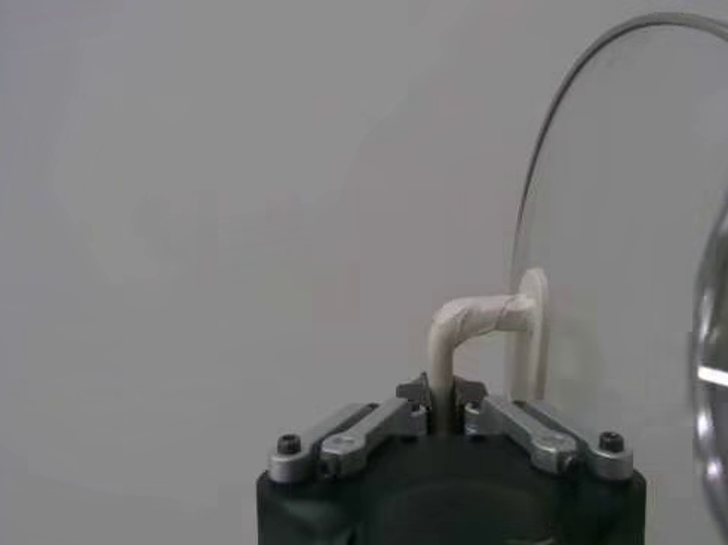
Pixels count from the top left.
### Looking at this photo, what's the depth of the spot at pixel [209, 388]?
About 0.589 m

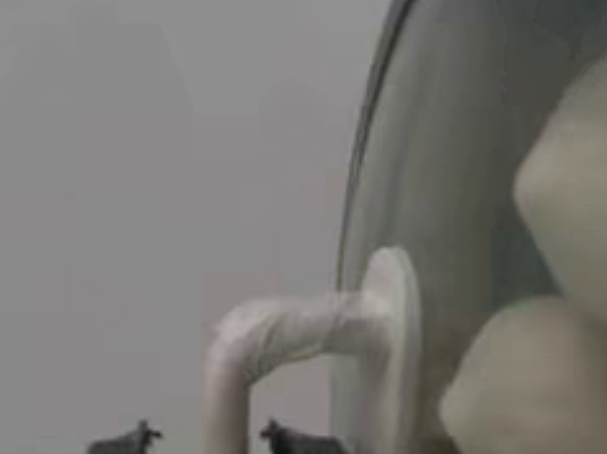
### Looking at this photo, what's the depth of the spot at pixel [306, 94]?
About 0.508 m

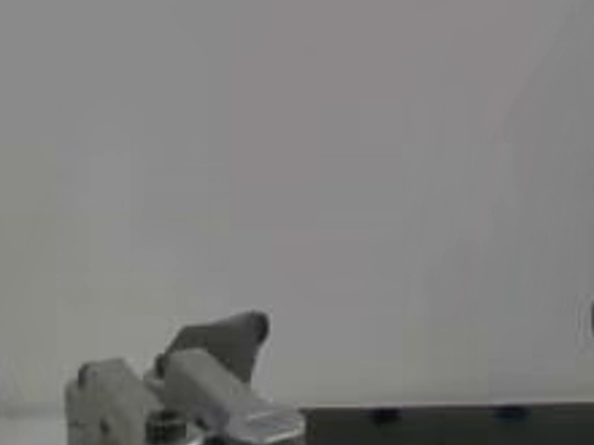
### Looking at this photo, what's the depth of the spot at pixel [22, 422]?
About 0.573 m

